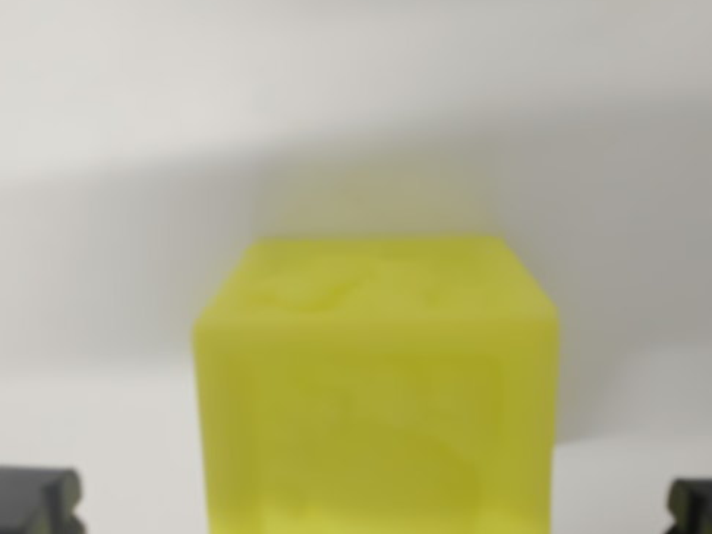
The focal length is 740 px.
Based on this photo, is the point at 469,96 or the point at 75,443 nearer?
the point at 469,96

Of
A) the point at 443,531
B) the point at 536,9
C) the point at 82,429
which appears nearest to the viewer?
the point at 443,531

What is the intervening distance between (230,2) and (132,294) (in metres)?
0.062

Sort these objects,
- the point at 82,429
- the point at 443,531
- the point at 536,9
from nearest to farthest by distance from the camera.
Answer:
the point at 443,531, the point at 536,9, the point at 82,429

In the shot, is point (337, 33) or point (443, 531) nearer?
point (443, 531)

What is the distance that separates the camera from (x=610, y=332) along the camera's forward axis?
154 mm

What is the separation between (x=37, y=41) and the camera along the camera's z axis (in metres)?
0.148

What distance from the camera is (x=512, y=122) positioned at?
0.146 metres

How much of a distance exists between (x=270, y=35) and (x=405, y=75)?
0.088 ft

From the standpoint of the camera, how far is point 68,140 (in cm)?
15.2

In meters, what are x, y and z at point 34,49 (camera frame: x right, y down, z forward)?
(-0.062, -0.042, 0.149)

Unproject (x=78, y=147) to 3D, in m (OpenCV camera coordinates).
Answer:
(-0.055, -0.024, 0.152)

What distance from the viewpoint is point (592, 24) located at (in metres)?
0.142

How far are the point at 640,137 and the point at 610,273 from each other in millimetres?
28

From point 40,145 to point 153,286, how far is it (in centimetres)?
3.5

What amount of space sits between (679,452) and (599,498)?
0.065 feet

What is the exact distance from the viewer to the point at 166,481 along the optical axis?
0.168 m

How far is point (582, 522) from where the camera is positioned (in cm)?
16.3

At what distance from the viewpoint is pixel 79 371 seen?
16.3 centimetres

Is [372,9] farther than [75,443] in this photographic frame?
No

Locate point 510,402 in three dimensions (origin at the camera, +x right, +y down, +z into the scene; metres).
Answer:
(0.023, 0.020, 0.107)

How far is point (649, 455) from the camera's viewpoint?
159 mm

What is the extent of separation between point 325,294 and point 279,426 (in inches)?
0.87
